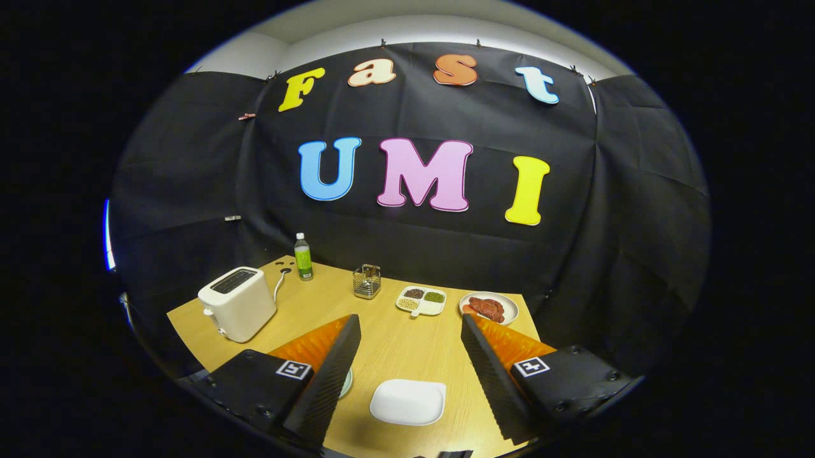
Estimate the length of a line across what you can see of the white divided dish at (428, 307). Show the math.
Real size ≈ 16.0 cm
Opposite edges: (397, 297), (444, 306)
Apparent size = sqrt((444 - 397)^2 + (306 - 297)^2) = 48 px
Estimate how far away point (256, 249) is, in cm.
101.9
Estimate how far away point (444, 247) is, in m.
0.822
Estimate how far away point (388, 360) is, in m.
0.414
